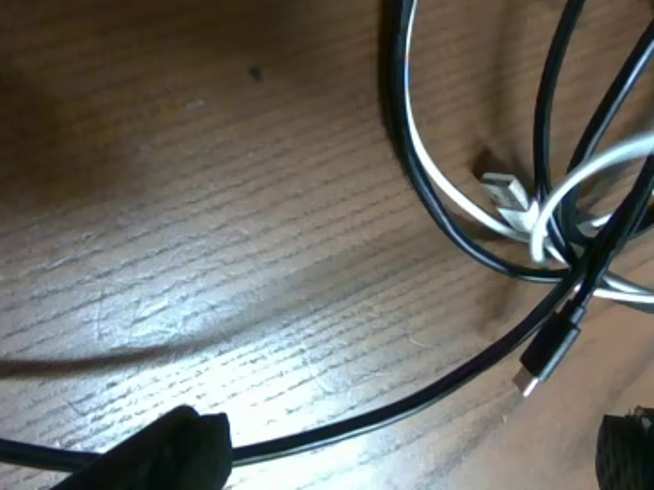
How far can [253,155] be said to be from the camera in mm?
152

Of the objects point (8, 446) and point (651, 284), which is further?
point (651, 284)

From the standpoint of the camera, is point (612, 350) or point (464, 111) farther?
point (612, 350)

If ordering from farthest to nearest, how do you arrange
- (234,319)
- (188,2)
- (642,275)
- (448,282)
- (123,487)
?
(642,275)
(448,282)
(234,319)
(188,2)
(123,487)

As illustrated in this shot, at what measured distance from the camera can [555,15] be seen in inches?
6.70

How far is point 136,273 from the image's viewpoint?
15.0cm

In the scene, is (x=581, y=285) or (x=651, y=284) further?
(x=651, y=284)

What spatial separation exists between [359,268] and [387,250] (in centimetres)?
1.0

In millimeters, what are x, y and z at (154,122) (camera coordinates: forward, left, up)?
(143, 40, 29)

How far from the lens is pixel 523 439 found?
0.21 metres

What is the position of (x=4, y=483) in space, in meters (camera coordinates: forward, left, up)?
(0.152, 0.076, -0.057)

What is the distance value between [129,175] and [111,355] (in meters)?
0.04

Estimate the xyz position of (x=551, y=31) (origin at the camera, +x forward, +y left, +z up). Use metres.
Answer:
(0.171, -0.070, 0.067)

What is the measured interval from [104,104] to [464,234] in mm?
101

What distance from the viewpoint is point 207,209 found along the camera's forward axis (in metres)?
0.15

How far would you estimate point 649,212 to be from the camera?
7.83 inches

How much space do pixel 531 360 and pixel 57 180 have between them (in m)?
0.14

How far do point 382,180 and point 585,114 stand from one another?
0.08 metres

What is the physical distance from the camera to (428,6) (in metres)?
0.16

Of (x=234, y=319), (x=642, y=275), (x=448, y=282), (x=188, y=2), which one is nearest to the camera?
(x=188, y=2)

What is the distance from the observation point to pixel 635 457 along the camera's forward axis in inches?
3.41

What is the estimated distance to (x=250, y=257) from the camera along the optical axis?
15.8 cm
